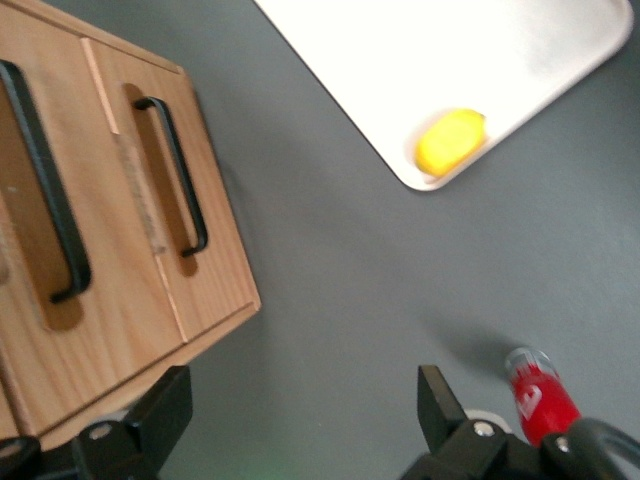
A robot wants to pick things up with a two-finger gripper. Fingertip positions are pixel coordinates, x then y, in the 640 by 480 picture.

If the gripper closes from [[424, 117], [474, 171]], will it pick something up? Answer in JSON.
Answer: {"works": true}

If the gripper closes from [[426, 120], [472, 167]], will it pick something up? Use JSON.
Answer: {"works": true}

